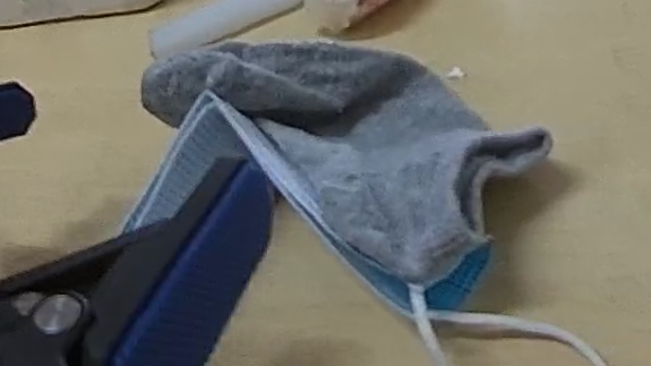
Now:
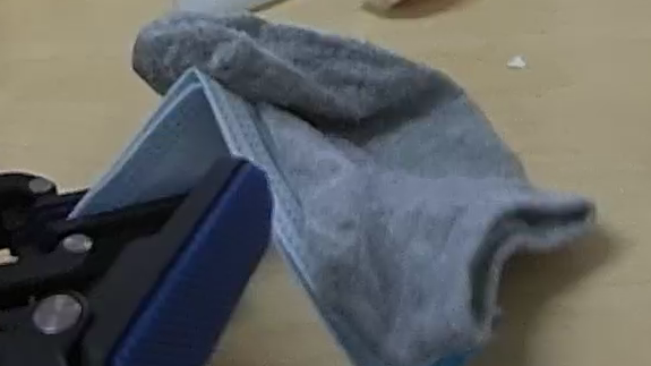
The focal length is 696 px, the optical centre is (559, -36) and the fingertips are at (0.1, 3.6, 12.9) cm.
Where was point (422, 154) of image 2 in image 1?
[402, 129]
